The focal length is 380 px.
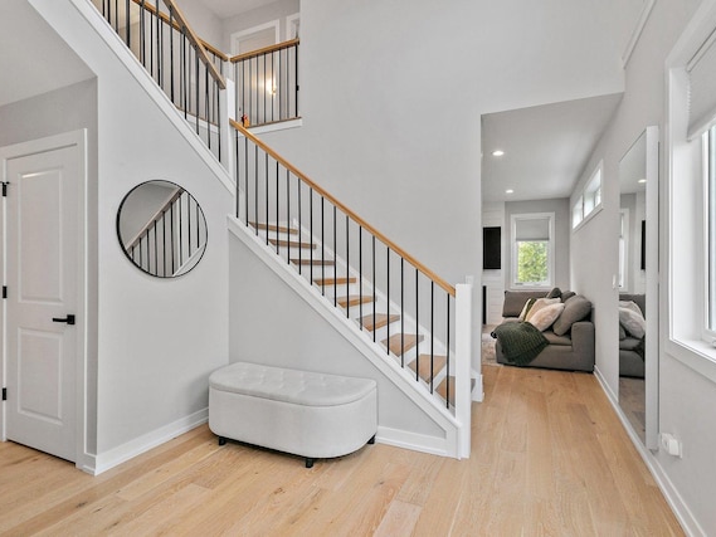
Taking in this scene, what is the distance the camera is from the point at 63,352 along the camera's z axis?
2417 mm

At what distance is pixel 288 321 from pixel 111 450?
1320mm

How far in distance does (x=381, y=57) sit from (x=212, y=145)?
210 cm

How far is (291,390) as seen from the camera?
242cm

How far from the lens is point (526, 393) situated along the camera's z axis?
12.0 ft

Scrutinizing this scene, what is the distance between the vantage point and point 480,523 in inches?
70.0

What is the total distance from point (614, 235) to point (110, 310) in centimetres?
375

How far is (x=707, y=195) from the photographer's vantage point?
1.79 m

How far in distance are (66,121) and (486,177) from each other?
5.08 m

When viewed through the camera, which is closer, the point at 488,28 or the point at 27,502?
the point at 27,502

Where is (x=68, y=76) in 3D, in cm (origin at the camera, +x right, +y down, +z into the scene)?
(-174, -116, 235)

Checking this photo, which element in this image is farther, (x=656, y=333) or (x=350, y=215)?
(x=350, y=215)

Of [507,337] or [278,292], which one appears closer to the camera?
[278,292]

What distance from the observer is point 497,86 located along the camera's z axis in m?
3.35

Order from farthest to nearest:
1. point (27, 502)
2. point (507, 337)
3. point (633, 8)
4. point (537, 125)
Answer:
point (507, 337), point (537, 125), point (633, 8), point (27, 502)

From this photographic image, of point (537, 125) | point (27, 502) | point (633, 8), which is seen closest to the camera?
point (27, 502)

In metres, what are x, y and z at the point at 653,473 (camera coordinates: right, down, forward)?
(1.69, 1.17, 2.13)

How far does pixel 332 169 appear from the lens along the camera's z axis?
4.12m

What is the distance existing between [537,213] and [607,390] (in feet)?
16.0

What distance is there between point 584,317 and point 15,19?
17.6 ft

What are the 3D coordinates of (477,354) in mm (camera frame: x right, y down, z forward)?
(1123, 802, 3542)

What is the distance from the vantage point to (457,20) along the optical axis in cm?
351

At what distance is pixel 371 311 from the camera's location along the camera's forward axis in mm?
3642
